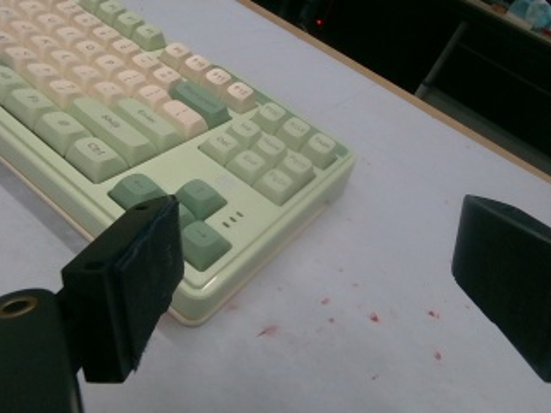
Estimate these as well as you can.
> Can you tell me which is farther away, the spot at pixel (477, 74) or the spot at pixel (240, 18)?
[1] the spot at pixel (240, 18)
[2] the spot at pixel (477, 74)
2
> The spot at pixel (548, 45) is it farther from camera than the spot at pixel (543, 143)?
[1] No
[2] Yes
1
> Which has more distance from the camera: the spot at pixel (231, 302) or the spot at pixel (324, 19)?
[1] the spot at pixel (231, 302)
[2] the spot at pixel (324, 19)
2
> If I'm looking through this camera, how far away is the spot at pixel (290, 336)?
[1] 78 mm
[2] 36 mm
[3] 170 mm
3
